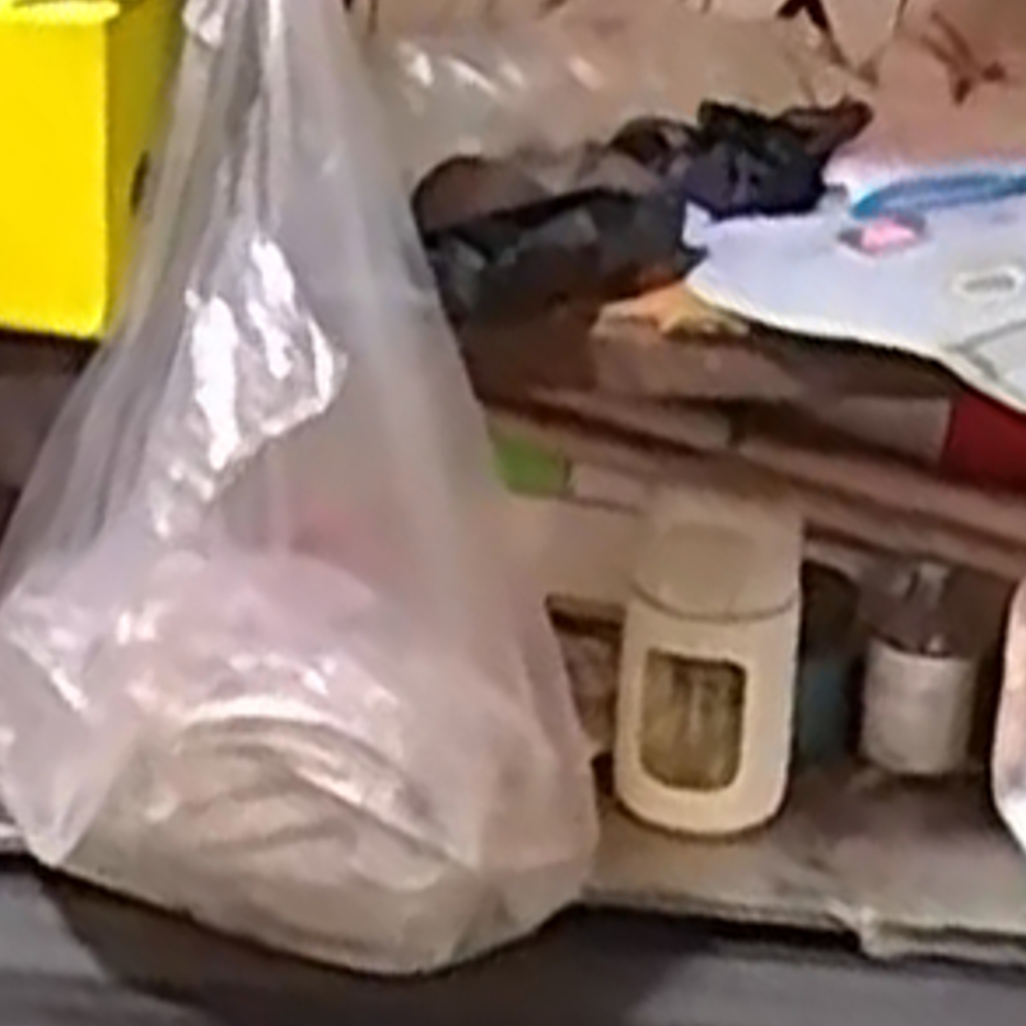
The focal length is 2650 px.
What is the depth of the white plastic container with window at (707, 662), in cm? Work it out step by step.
Endpoints: (720, 488), (696, 837)
Physical size ~ 15.0 cm
Size in the image = sqrt((720 - 696)**2 + (837 - 488)**2) = 350 px
Distance = focal length * physical size / size in the image = 2650 * 15.0 / 350 = 113.6 cm
